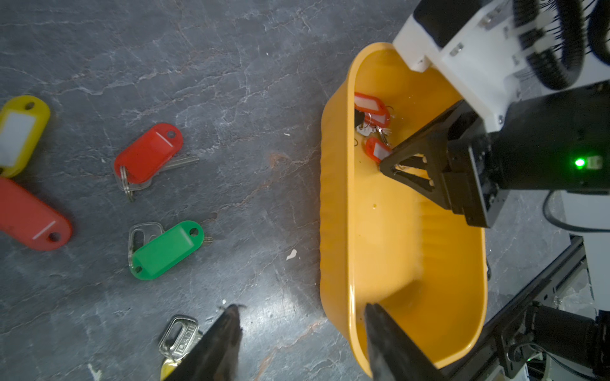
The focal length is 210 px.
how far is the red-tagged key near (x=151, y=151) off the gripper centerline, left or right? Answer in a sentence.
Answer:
It comes to 10.8 cm to the left.
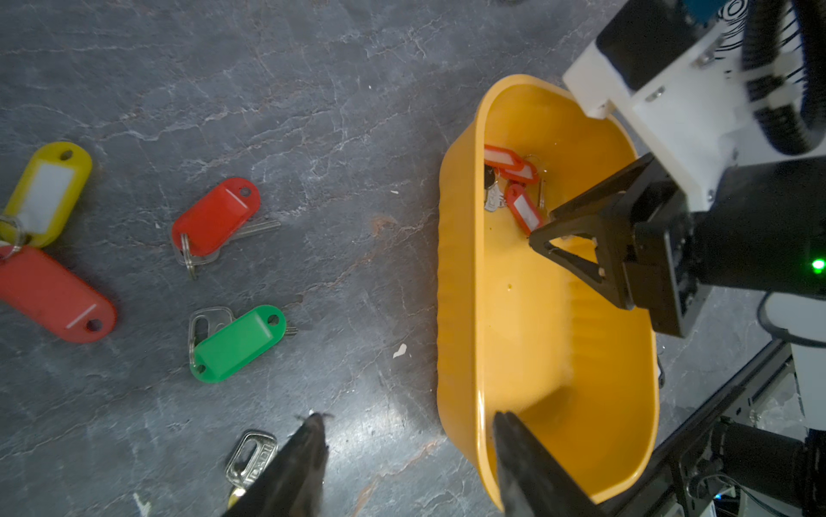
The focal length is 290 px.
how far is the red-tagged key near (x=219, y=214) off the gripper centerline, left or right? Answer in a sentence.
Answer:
It comes to 10.4 cm to the left.
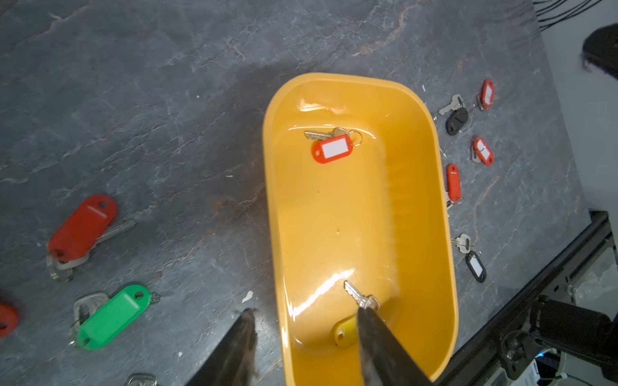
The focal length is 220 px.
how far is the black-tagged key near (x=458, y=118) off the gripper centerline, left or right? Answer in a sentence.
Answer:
It comes to 21.7 cm to the right.
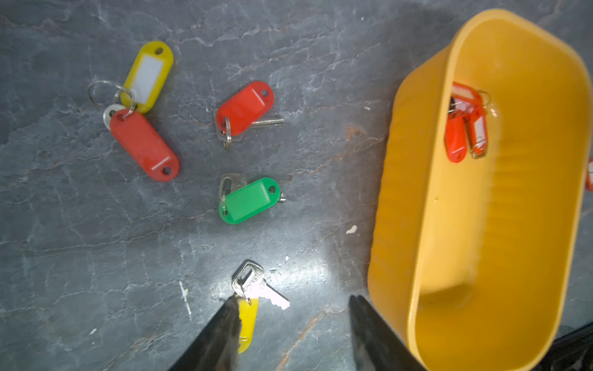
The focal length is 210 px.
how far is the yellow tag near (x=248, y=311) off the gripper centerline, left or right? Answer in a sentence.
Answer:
It comes to 3.7 cm to the left.
